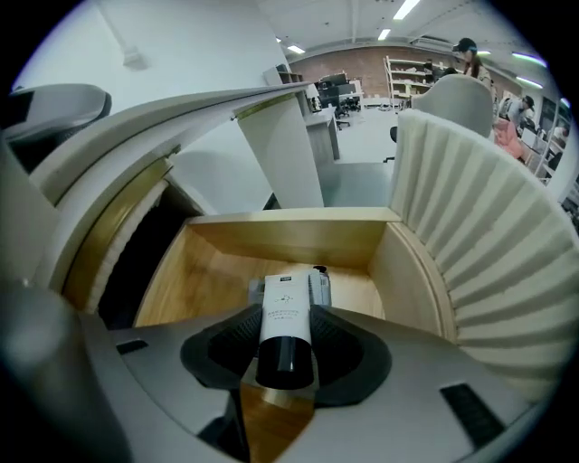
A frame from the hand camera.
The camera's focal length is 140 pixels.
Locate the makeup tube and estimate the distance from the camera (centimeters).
[285, 318], 9 centimeters
